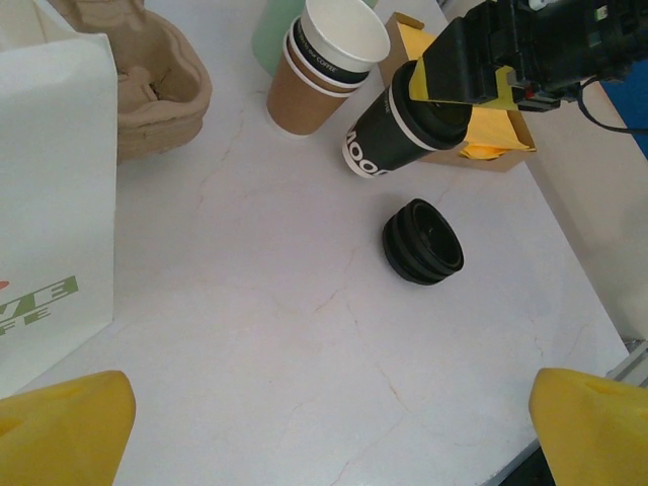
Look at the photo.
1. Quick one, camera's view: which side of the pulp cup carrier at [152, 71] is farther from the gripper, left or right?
Left.
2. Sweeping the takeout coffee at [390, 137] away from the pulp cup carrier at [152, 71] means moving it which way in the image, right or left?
Right.
